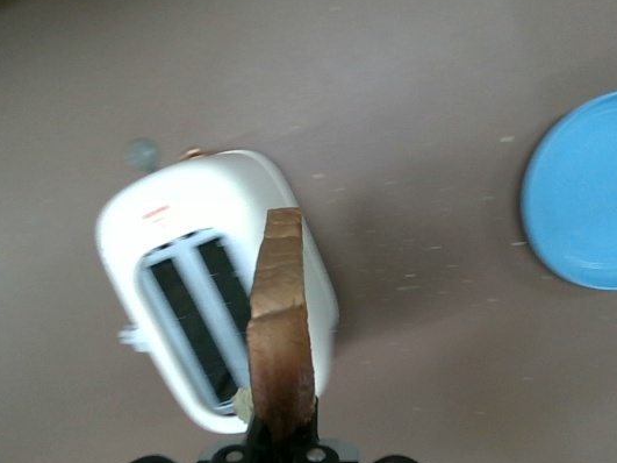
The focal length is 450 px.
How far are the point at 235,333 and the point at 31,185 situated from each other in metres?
0.324

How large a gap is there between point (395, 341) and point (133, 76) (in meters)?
0.404

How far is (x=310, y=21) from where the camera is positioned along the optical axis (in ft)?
1.479

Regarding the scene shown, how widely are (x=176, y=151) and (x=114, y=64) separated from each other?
106 mm

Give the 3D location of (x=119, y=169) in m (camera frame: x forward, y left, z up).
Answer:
(0.493, 0.206, 0.067)

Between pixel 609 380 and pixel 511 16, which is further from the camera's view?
pixel 609 380

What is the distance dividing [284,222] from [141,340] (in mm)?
367

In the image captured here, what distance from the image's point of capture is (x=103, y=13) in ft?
1.515

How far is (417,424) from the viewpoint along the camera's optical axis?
0.531 meters

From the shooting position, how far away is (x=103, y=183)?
49.7 centimetres

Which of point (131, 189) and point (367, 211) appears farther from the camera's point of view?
point (367, 211)

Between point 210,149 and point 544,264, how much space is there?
14.95 inches

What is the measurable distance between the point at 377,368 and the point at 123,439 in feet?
1.096

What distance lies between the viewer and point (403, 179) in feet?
1.558

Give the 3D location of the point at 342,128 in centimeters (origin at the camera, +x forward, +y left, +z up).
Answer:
(46.9, -3.5, 10.6)

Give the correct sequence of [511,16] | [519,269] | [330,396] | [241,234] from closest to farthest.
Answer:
[241,234] < [511,16] < [519,269] < [330,396]

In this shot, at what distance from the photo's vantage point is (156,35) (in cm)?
46.3

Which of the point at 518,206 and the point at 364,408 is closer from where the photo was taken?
the point at 518,206

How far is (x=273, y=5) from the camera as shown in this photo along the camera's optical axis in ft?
1.477

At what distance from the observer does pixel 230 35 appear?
0.458 metres

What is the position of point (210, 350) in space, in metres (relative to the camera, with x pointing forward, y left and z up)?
(0.351, 0.077, -0.094)

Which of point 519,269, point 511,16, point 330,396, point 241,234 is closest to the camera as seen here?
point 241,234

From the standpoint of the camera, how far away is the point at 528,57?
1.454 feet
